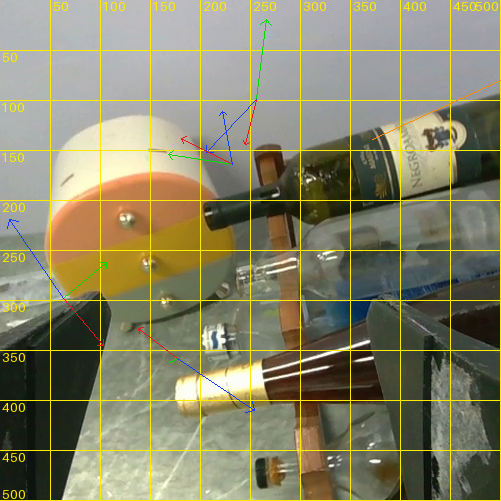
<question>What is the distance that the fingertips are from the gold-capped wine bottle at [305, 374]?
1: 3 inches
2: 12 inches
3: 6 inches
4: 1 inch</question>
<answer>3</answer>
